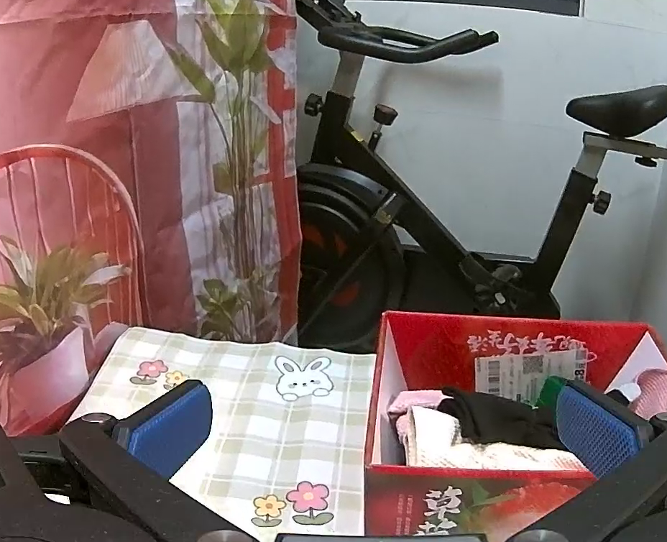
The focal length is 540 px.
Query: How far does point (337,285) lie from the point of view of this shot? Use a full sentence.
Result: From where the picture was taken, point (337,285) is about 1382 mm away.
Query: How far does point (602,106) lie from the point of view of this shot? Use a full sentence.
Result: From where the picture was taken, point (602,106) is about 980 mm away.
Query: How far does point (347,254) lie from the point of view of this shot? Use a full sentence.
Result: From where the picture was taken, point (347,254) is about 1339 mm away.
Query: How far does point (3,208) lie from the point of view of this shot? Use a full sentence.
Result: From where the picture was taken, point (3,208) is about 524 mm away.
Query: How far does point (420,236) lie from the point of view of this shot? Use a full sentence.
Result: From where the picture was taken, point (420,236) is about 1278 mm away.
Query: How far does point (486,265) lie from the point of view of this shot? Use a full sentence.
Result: From where the picture was taken, point (486,265) is about 1119 mm away.
